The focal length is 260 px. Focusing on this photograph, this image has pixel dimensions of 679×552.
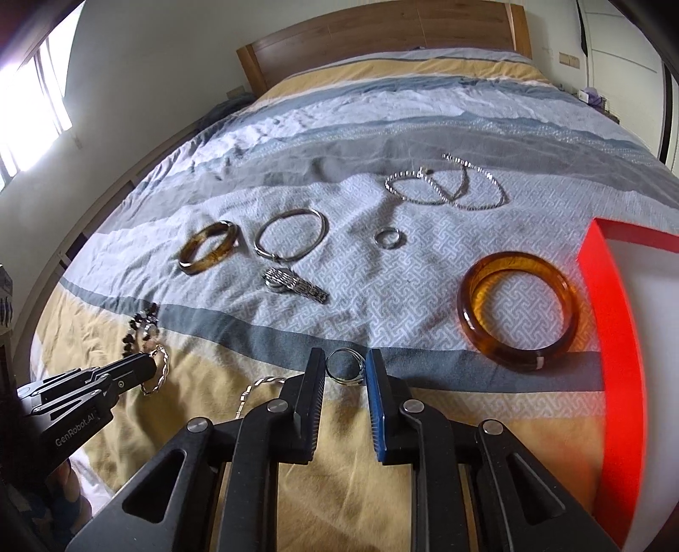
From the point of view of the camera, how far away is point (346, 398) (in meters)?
0.128

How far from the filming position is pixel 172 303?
209 millimetres

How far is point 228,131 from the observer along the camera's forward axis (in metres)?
0.869

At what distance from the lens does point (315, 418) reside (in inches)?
3.08

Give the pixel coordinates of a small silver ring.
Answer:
(345,367)

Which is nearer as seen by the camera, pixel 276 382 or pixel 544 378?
pixel 544 378

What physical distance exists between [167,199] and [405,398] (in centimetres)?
61.4

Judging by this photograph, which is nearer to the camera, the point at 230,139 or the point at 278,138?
the point at 278,138

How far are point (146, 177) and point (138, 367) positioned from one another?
95.3cm

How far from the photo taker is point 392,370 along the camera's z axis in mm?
131

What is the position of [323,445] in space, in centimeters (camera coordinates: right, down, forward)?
(-1.1, 7.8, 11.4)

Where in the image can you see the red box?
[611,339]

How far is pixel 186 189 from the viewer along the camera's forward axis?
454mm

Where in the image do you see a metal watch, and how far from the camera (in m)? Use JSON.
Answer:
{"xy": [293, 283], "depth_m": 0.192}

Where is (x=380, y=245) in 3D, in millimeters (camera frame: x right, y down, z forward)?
(26, -33, 194)

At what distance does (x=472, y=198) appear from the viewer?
0.196 m

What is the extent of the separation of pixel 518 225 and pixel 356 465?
0.629 ft

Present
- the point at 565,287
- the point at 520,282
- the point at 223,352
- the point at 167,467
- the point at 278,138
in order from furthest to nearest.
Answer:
the point at 278,138 > the point at 223,352 > the point at 520,282 > the point at 565,287 > the point at 167,467

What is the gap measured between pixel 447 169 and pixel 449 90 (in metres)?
0.545

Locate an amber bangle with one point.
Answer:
[517,304]

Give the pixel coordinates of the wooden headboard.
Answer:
(382, 30)

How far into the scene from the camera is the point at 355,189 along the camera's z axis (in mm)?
250
